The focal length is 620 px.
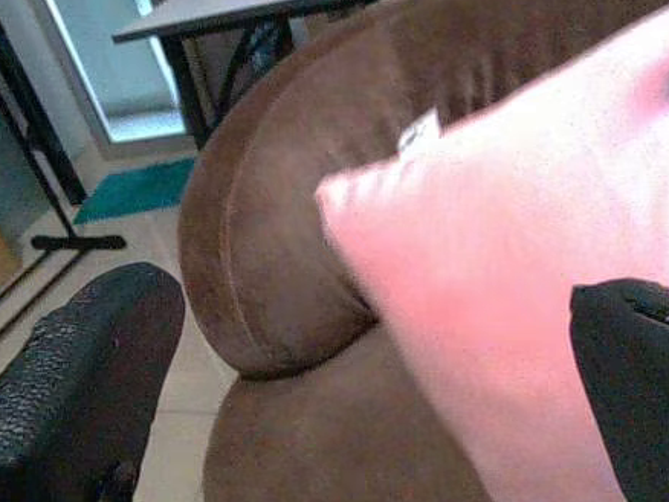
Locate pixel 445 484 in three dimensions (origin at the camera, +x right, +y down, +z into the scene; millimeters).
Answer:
(98, 206, 549)

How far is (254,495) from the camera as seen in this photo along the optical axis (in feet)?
2.004

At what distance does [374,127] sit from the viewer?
2.382ft

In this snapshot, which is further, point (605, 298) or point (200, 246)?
point (200, 246)

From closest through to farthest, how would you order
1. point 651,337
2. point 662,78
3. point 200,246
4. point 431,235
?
point 651,337 < point 662,78 < point 431,235 < point 200,246

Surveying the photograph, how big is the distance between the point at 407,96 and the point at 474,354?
1.540 ft

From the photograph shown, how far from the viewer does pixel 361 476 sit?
0.579 meters

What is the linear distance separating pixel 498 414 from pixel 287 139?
45.1cm

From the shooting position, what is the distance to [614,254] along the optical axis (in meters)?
0.268

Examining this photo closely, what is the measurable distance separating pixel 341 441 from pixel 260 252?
21.5 centimetres

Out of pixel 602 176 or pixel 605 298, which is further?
pixel 602 176

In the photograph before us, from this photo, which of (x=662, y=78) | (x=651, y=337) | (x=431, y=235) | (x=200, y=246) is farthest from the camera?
(x=200, y=246)

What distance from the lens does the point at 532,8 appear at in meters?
0.690

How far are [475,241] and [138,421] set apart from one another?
0.252 metres

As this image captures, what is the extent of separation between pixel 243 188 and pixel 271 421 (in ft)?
0.845

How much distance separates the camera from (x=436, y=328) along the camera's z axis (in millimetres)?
336

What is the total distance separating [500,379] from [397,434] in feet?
1.035

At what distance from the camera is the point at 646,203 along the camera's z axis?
26.1 cm

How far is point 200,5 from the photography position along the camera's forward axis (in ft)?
3.266

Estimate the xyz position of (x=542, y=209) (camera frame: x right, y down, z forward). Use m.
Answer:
(0.096, -0.019, 0.289)

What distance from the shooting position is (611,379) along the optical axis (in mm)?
92

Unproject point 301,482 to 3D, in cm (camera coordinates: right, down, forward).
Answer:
(-3.2, 22.4, 59.8)

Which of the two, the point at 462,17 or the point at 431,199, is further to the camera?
the point at 462,17
